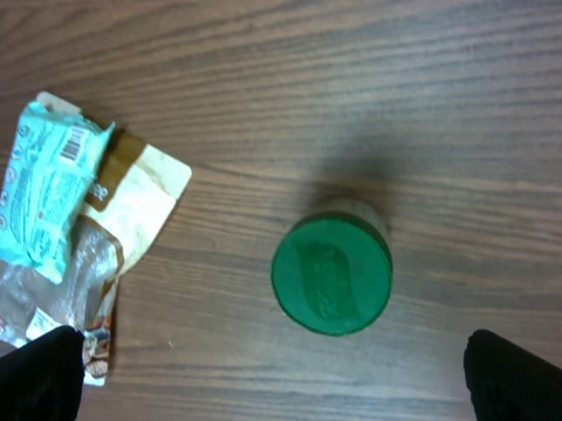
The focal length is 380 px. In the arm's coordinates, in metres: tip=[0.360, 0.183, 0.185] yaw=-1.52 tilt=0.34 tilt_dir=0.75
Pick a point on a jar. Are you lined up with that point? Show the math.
Jar: pixel (330, 275)
Where the gripper would land: (329, 242)
Gap right in the picture ≈ 0.001 m
Gap up in the picture ≈ -0.018 m
Picture right, in the arm's axes = (cos(yaw), sin(yaw)) = (cos(-1.52), sin(-1.52)) = (0.051, -0.999)
Picture up, in the arm's axes = (-sin(yaw), cos(yaw)) = (0.999, 0.051)
Move = gap right * picture right + gap up * picture up = 0.001 * (0.051, -0.999) + (-0.018) * (0.999, 0.051) = (-0.018, -0.002) m
New position = tip + move = (0.360, 0.183) + (-0.018, -0.002) = (0.342, 0.181) m
Distance to move = sqrt((-0.018)^2 + (-0.002)^2) = 0.018 m
Lined up (within 0.02 m)? 0.018 < 0.02, so yes
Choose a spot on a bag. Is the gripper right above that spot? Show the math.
Bag: pixel (60, 244)
Where the gripper would land: (329, 242)
Gap right in the picture ≈ -0.205 m
Gap up in the picture ≈ -0.026 m
Picture right, in the arm's axes = (cos(yaw), sin(yaw)) = (cos(-1.52), sin(-1.52)) = (0.051, -0.999)
Picture up, in the arm's axes = (-sin(yaw), cos(yaw)) = (0.999, 0.051)
Move = gap right * picture right + gap up * picture up = -0.205 * (0.051, -0.999) + (-0.026) * (0.999, 0.051) = (-0.036, 0.203) m
New position = tip + move = (0.360, 0.183) + (-0.036, 0.203) = (0.324, 0.386) m
Distance to move = sqrt((-0.036)^2 + 0.203^2) = 0.206 m
Lined up (within 0.02 m)? 0.206 >= 0.02, so no
